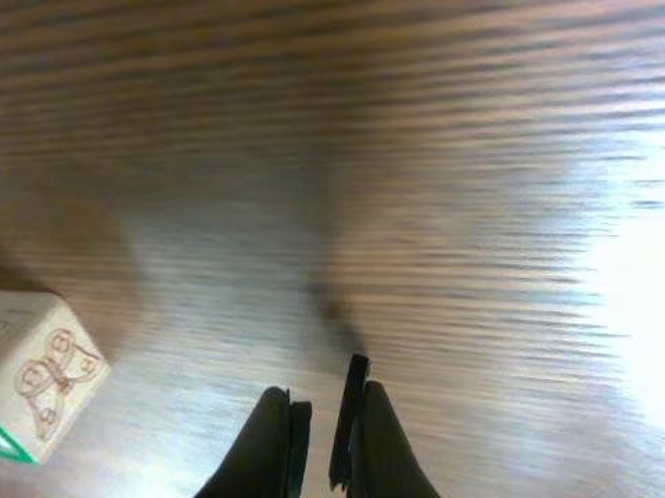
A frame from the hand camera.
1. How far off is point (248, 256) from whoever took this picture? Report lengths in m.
0.088 metres
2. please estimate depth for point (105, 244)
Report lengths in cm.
9.5 centimetres
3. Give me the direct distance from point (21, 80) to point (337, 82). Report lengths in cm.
5.6 centimetres
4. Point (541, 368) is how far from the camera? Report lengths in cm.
9.0 centimetres
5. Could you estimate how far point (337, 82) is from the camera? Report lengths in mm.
64 millimetres
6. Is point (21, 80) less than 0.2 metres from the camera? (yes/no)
yes
